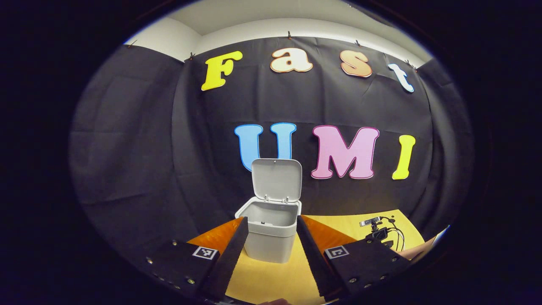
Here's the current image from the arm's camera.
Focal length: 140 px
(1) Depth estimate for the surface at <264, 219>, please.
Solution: 59 centimetres
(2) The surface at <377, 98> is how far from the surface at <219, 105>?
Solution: 93 centimetres
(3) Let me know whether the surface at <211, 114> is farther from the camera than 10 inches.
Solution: yes
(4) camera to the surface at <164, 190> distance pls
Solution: 62 centimetres
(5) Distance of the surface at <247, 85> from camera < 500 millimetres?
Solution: no
